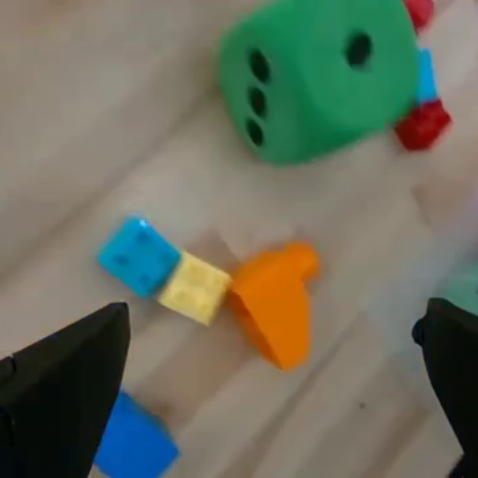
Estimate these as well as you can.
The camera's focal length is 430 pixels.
Prompt: From the fingertips, how far forward (along the gripper axis) is the small blocks @ [272, 331]? Round it.
Response: 12 cm.

Prompt: The small blocks @ [272, 331]: how far above or below the gripper axis, as the wrist camera sees it? Round it.
Response: Down 8 cm.

